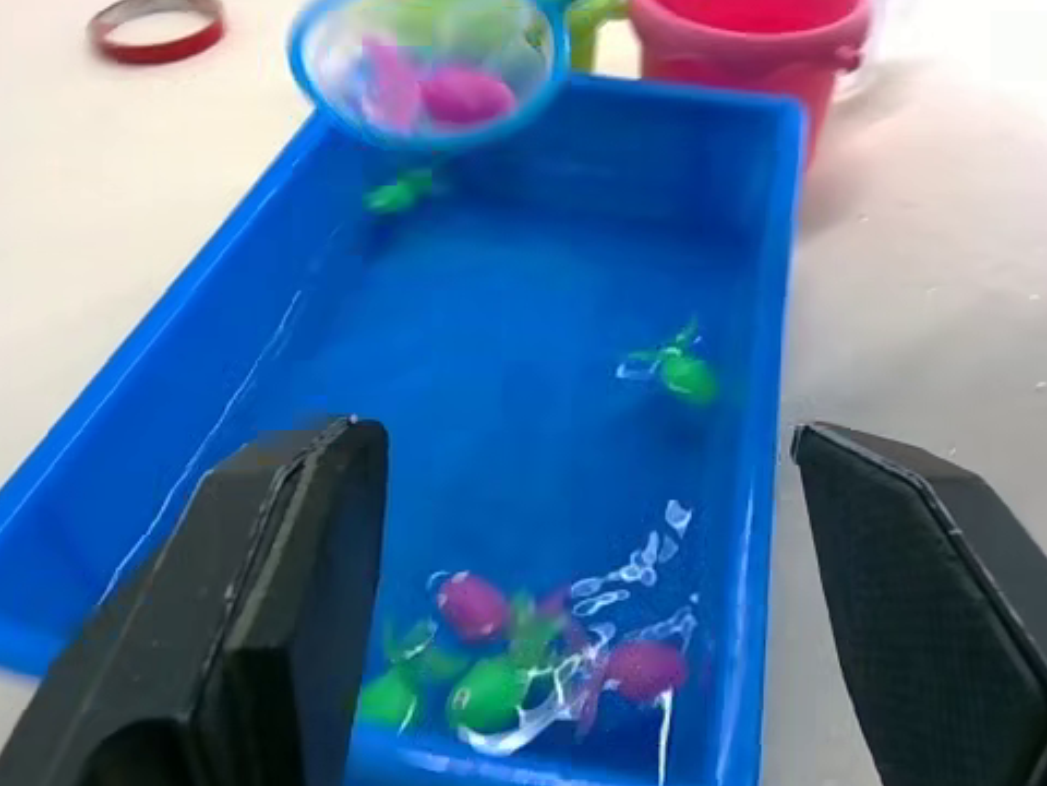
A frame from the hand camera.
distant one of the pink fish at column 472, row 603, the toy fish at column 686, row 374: toy fish
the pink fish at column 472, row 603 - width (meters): 0.018
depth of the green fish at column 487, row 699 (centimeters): 23.0
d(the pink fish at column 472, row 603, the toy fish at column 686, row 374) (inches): 4.8
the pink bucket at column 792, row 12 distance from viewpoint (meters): 0.432
